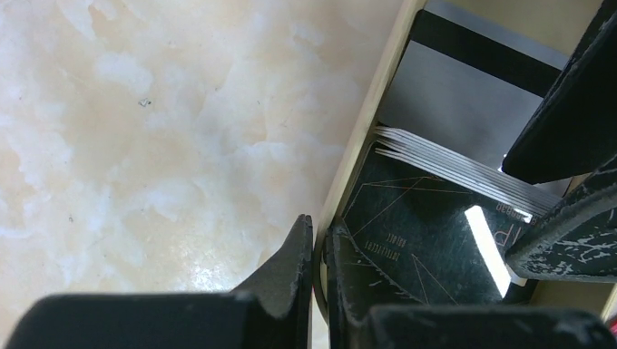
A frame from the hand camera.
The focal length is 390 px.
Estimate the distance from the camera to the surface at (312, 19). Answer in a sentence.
Relative to the camera, the surface at (312, 19) sits at a depth of 16.5 centimeters.
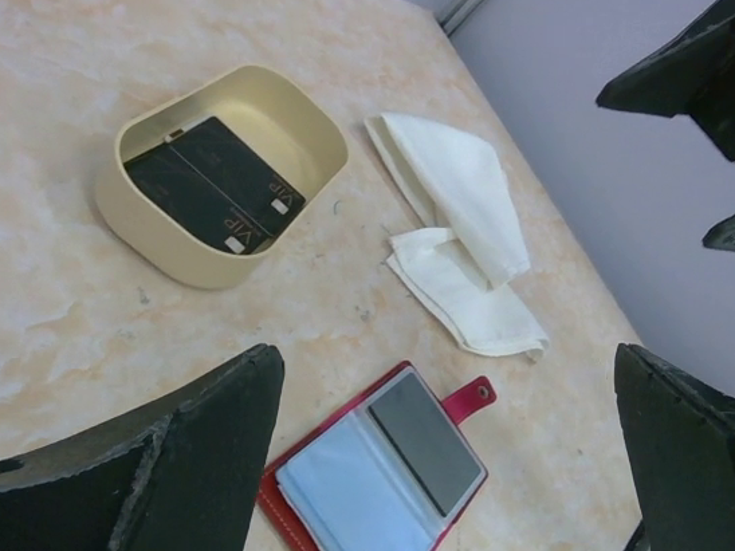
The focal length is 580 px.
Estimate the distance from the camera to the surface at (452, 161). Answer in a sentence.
Relative to the camera, the surface at (452, 161) sits at a depth of 59.6 centimeters.
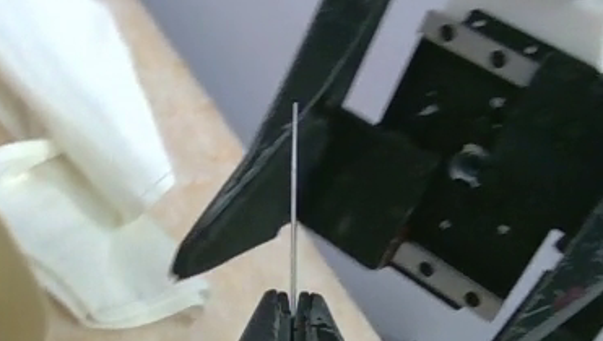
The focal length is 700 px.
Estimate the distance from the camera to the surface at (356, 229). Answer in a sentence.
Relative to the camera, the surface at (356, 229) sits at a depth of 26.2 centimeters.
